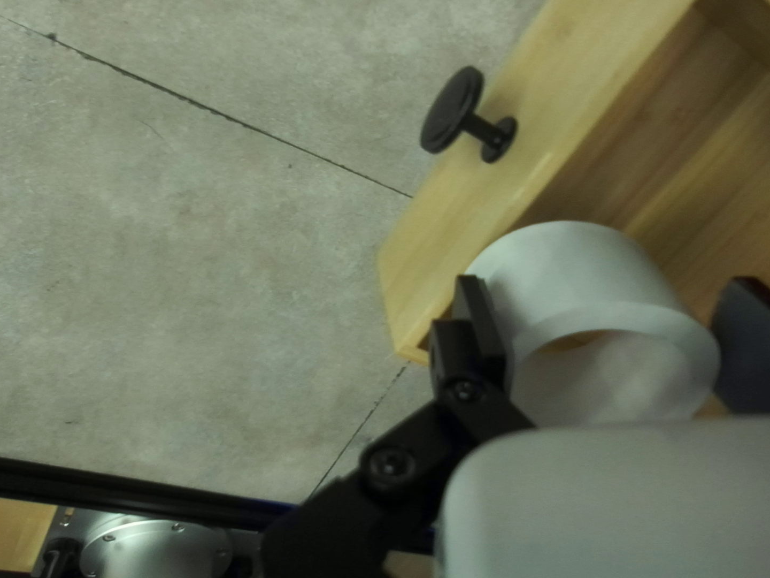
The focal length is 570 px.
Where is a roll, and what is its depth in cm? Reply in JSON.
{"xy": [615, 354], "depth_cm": 17.4}
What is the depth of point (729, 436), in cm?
7.9
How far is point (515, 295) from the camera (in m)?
0.144
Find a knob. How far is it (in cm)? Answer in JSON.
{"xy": [451, 119], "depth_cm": 18.1}
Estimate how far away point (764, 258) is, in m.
0.281
